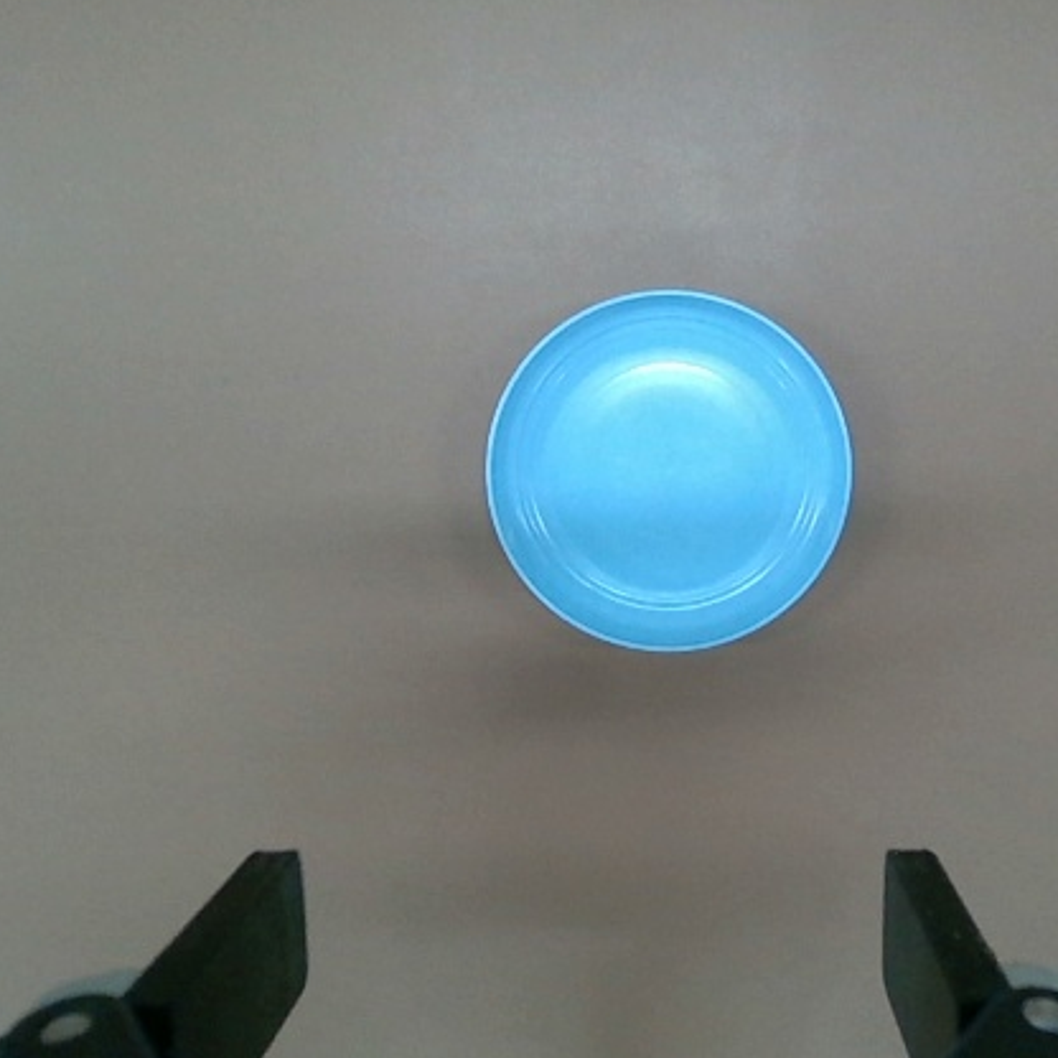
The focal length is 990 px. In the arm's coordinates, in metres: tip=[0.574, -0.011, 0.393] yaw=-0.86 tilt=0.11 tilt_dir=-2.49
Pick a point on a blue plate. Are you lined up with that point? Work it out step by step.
Blue plate: at (670, 469)
Where the gripper would land: (644, 469)
Gap right in the picture ≈ 0.014 m
Gap up in the picture ≈ 0.000 m
Picture right, in the arm's axes = (cos(yaw), sin(yaw)) = (cos(-0.86), sin(-0.86)) = (0.652, -0.758)
Picture up, in the arm's axes = (-sin(yaw), cos(yaw)) = (0.758, 0.652)
Move = gap right × picture right + gap up × picture up = 0.014 × (0.652, -0.758) + 0.000 × (0.758, 0.652) = (0.009, -0.011) m
Target = tip + move = (0.574, -0.011) + (0.009, -0.011) = (0.583, -0.022) m
Distance to move = √(0.009² + (-0.011)²) = 0.014 m
Lined up (within 0.02 m)? 0.014 < 0.02, so yes
